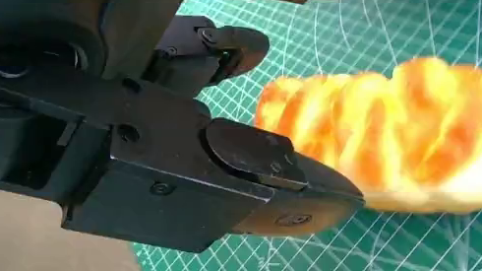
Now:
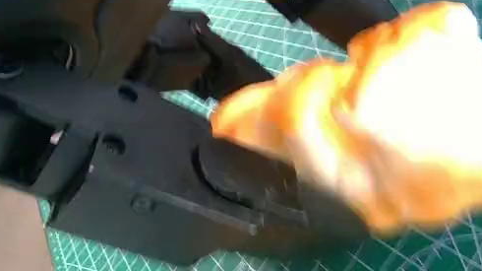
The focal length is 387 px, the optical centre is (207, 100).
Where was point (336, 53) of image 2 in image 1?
[362, 38]
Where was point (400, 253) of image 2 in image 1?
hidden
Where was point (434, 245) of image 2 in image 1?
hidden
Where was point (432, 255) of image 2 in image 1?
hidden
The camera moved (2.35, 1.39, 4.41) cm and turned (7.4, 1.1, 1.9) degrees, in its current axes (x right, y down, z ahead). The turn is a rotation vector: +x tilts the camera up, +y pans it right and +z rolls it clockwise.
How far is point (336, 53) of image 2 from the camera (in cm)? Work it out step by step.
Match in image 1: (362, 38)
Lens distortion: small
Corrected for the turn = (362, 38) rotated by (-7.4, -1.1, -1.9) degrees = (350, 84)
Shift in y = 84 - 53 = 31 px
Pixels from centre = 84 - 100 = -16 px
Depth = (focal length · move down - pixels from centre · move ahead) / shift = (387 · 1.39 - (-16) · 4.41) / 31 = (537.93 - (-70.56)) / 31 = 608.49 / 31 = 19.6 cm
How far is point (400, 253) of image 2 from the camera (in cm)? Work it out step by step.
Match in image 1: hidden, so can't triangulate
Depth by eye ≈ 12.6 cm
